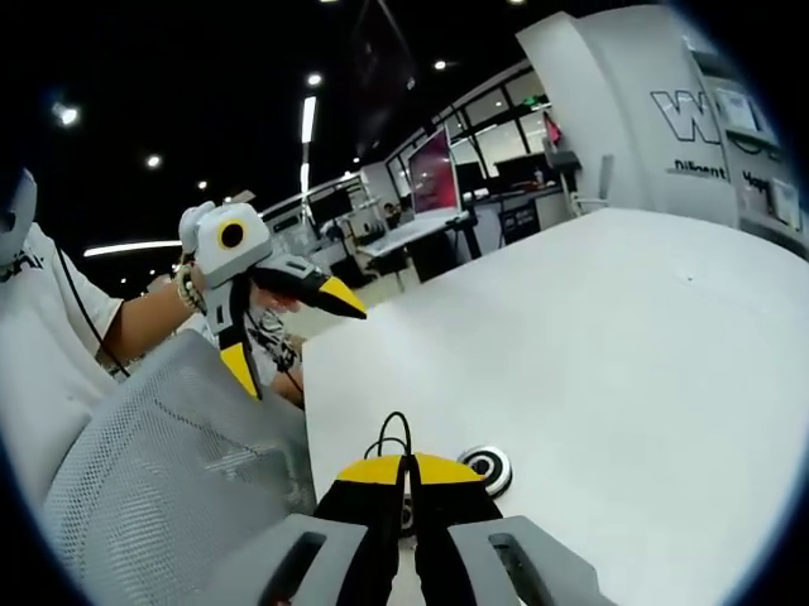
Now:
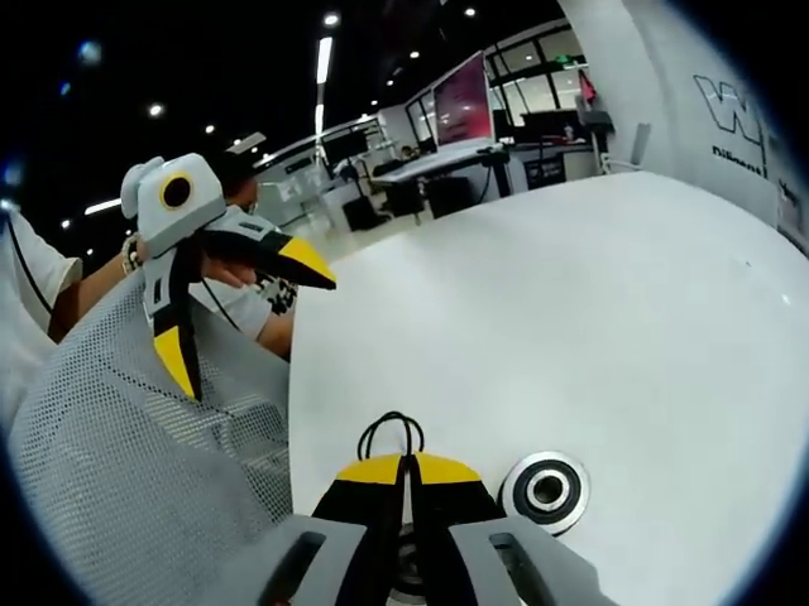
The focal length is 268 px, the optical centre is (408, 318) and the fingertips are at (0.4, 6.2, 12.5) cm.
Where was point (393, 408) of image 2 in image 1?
[396, 410]
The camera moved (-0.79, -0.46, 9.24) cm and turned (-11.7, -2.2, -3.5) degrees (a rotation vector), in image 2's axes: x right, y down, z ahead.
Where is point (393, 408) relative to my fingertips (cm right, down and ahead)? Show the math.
In image 1: (396, 410)
Lens distortion: too large to triangulate
Estimated depth ≈ 17.4 cm
Right of the camera ≈ -1.0 cm
Down from the camera ≈ 6.1 cm
From the fingertips = (right, down, depth) − fingertips = (-1.0, 6.1, 17.4) − (0.4, 6.2, 12.5) = (-1.4, -0.1, 4.9) cm
If I closed now, would that point be between the fingertips? no
